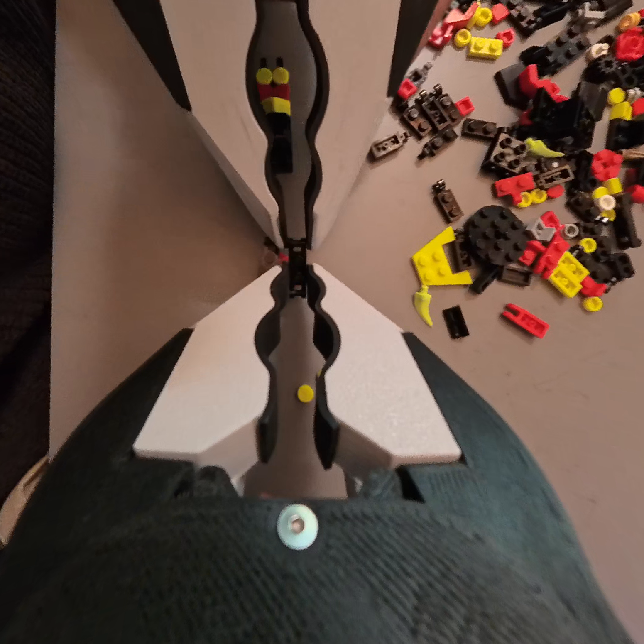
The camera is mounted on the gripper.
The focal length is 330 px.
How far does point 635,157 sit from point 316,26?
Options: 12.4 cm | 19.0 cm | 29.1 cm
19.0 cm
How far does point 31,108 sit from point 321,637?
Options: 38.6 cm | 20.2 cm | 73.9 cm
20.2 cm
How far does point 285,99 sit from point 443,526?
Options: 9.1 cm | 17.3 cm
17.3 cm
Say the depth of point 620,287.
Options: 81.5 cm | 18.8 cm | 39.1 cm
18.8 cm
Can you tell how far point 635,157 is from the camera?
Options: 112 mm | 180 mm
180 mm
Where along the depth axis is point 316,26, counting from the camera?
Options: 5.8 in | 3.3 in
3.3 in
